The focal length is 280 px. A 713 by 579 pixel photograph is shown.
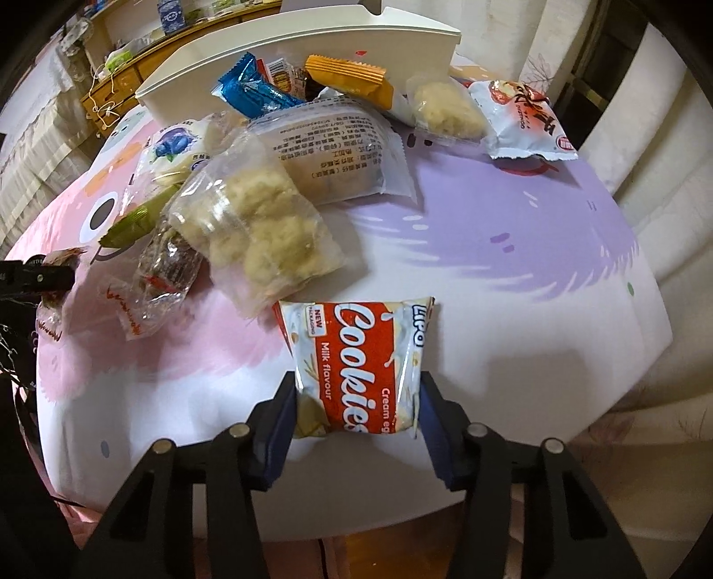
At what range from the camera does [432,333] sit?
14.1 centimetres

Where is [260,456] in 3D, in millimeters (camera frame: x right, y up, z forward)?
(-28, -44, 67)

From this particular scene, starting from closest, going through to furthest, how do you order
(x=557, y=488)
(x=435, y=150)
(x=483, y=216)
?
(x=557, y=488), (x=483, y=216), (x=435, y=150)

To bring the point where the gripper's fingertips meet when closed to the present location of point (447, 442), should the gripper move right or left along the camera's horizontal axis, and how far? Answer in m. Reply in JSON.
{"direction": "right", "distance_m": 0.026}

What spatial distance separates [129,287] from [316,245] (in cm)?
12.2

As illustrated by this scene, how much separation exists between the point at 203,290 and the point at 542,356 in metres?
0.211

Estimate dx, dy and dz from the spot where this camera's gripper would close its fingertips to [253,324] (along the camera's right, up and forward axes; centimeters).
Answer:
(-5.9, 2.7, 1.4)

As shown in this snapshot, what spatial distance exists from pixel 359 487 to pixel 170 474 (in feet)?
0.307

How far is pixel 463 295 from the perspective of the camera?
0.148 m

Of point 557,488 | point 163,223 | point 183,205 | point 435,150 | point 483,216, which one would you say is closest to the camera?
point 557,488

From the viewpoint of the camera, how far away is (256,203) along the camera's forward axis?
0.372 feet

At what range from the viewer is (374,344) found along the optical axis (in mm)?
113

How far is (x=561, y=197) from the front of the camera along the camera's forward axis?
0.592 ft

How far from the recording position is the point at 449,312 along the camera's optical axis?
0.145 m

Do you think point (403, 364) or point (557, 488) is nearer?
point (557, 488)

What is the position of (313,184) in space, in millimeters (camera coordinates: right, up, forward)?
(-25, 70, 143)

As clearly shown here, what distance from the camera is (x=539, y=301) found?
0.147 metres

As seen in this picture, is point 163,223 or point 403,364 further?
point 163,223

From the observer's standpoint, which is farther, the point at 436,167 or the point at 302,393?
the point at 436,167

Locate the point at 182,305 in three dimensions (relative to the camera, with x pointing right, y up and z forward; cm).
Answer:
(-11.0, 0.1, 14.7)

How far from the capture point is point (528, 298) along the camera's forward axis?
0.148m

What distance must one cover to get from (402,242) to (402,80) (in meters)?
0.190

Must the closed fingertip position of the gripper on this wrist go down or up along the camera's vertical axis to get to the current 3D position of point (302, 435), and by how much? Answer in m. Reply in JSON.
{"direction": "down", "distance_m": 0.021}

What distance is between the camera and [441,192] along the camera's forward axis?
0.174 meters

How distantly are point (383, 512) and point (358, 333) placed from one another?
0.310 ft

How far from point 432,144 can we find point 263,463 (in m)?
0.238

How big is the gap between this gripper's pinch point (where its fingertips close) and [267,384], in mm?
48
